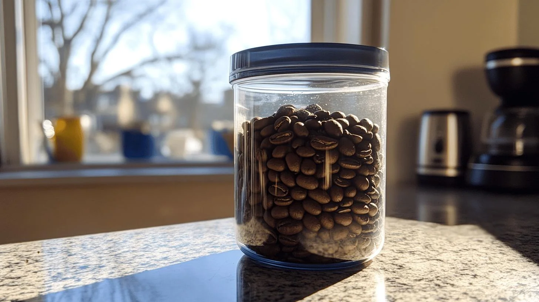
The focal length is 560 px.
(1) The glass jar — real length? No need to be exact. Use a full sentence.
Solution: The span of the glass jar along its longest direction is 17 centimeters.
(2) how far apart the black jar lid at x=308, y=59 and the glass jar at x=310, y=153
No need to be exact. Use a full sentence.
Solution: The estimated distance from the glass jar at x=310, y=153 to the black jar lid at x=308, y=59 is 7 centimeters.
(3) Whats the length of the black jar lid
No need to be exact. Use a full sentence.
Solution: At its longest, the black jar lid measures roughly 12 centimeters.
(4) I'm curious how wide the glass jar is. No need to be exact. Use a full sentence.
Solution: A gripper closing on the glass jar needs an opening of about 11 centimeters.
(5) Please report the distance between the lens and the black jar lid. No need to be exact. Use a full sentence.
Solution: The black jar lid sits 40 centimeters from the camera.
